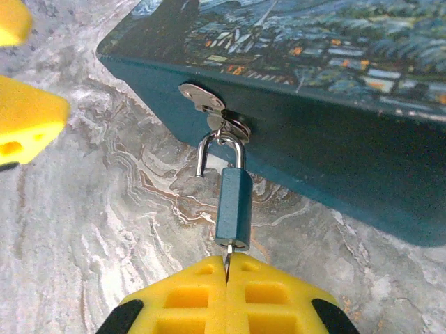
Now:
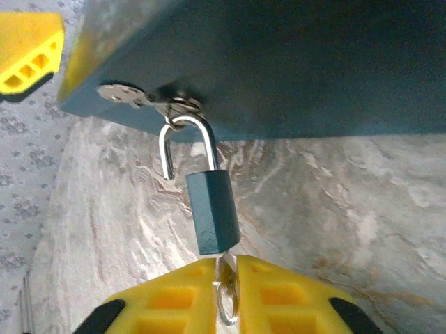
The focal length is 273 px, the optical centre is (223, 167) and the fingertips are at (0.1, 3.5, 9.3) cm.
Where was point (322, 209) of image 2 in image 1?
[341, 260]
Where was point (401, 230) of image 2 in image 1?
[410, 296]
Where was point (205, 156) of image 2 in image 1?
[218, 173]
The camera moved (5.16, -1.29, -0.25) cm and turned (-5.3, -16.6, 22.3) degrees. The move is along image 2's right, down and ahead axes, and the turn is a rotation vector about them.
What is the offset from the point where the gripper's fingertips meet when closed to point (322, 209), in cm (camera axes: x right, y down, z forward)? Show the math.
Match in image 1: (341, 260)
Lens distortion: small
Without the rotation = (341, 260) rotated by (5.3, 16.6, -22.3) degrees = (475, 172)
Disparity in x = 475 - 322 = 153 px
Pixels from centre = 475 - 223 = 252 px
Depth = (focal length * move right - pixels from centre * move ahead) / disparity = (273 * 5.16 - 252 * (-0.25)) / 153 = (1408.68 - (-63)) / 153 = 1471.68 / 153 = 9.6 cm
Right of the camera = (x - centre x) * depth / focal length = (322 - 223) * 9.6 / 273 = 3.5 cm
Down from the camera = (y - centre y) * depth / focal length = (209 - 167) * 9.6 / 273 = 1.5 cm
From the fingertips = (right, down, depth) - fingertips = (3.5, 1.5, 9.6) - (0.1, 3.5, 9.3) = (3.4, -2.0, 0.3) cm
If I closed now, would that point be between the fingertips? maybe
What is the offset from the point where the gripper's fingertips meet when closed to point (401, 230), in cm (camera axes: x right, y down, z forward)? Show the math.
Match in image 1: (410, 296)
Lens distortion: small
Without the rotation = (410, 296) rotated by (5.3, 16.6, -22.3) degrees = (596, 183)
Disparity in x = 596 - 401 = 195 px
Pixels from centre = 596 - 223 = 373 px
Depth = (focal length * move right - pixels from centre * move ahead) / disparity = (273 * 5.16 - 373 * (-0.25)) / 195 = (1408.68 - (-93.25)) / 195 = 1501.93 / 195 = 7.7 cm
Right of the camera = (x - centre x) * depth / focal length = (401 - 223) * 7.7 / 273 = 5.0 cm
Down from the camera = (y - centre y) * depth / focal length = (230 - 167) * 7.7 / 273 = 1.8 cm
From the fingertips = (right, down, depth) - fingertips = (5.0, 1.8, 7.7) - (0.1, 3.5, 9.3) = (4.9, -1.7, -1.6) cm
If I closed now, would that point be between the fingertips? no
